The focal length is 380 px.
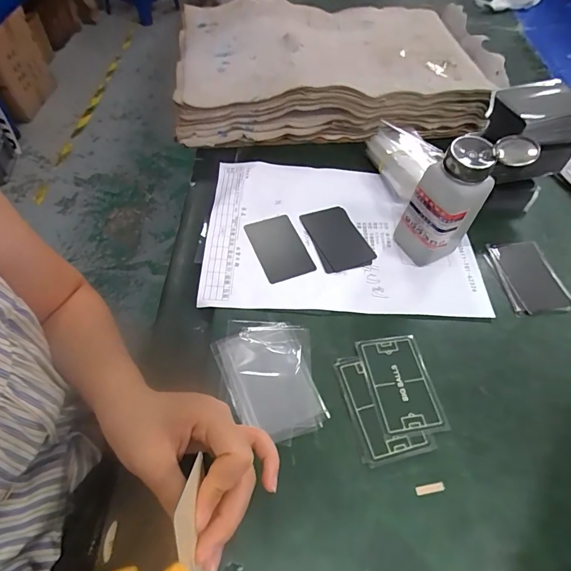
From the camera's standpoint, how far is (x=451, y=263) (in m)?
0.43

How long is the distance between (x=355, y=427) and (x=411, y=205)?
0.722ft

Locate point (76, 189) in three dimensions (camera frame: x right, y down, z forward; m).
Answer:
(-0.831, -0.382, 1.518)

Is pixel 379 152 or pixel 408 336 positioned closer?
pixel 408 336

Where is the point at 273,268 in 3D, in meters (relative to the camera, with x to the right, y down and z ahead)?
(-0.012, -0.019, 0.408)

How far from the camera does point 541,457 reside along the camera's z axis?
30.9 centimetres

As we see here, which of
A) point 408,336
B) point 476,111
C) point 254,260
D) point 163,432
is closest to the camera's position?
point 163,432

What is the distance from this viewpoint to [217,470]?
8.57 inches

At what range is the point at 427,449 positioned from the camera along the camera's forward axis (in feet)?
1.01

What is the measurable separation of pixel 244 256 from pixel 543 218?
1.201 ft

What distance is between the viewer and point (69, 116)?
1.78 meters

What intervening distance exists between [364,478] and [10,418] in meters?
0.25

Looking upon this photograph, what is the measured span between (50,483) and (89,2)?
9.035 feet

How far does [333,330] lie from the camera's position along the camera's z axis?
0.37 m

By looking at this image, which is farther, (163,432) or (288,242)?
(288,242)

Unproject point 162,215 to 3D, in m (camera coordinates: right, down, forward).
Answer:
(-0.479, -0.273, 1.485)

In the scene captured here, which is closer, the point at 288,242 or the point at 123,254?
the point at 288,242

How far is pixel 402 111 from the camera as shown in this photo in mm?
513

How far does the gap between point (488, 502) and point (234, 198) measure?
0.38m

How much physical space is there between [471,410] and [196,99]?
45.1 centimetres

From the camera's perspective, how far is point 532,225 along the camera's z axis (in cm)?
46.1

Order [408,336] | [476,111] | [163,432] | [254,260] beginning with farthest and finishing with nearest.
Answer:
[476,111] > [254,260] > [408,336] > [163,432]

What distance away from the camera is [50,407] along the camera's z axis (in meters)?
0.28
